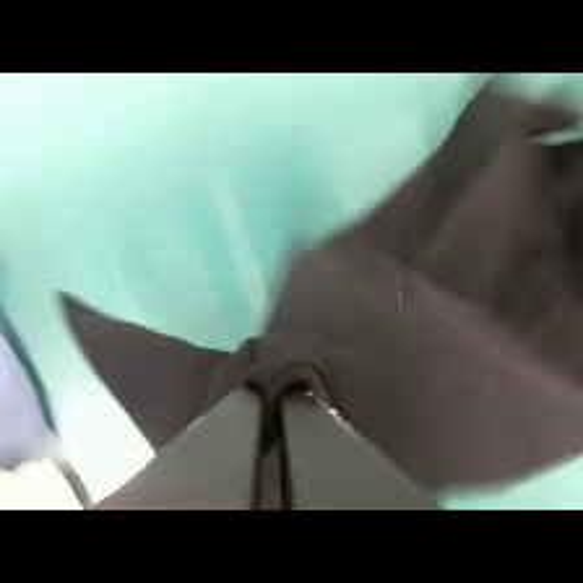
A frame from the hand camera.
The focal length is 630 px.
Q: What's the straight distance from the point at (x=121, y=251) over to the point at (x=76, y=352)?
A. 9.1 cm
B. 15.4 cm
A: A. 9.1 cm
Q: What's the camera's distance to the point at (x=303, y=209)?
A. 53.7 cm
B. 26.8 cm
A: A. 53.7 cm
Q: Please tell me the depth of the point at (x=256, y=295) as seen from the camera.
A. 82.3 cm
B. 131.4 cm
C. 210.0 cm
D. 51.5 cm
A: D. 51.5 cm
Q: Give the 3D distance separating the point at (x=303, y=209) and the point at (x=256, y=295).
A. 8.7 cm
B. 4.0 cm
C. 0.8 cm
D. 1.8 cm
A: A. 8.7 cm
